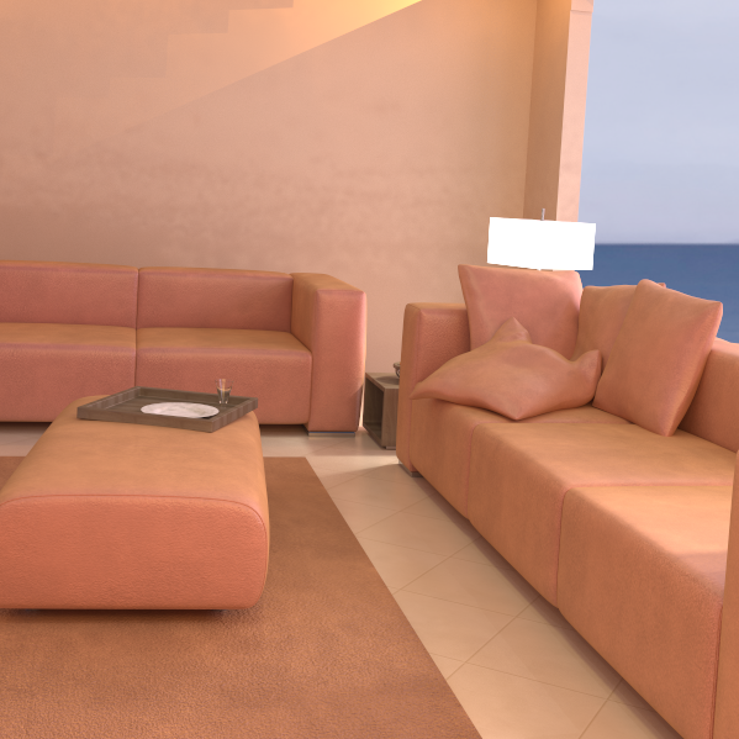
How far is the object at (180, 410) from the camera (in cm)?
342.6
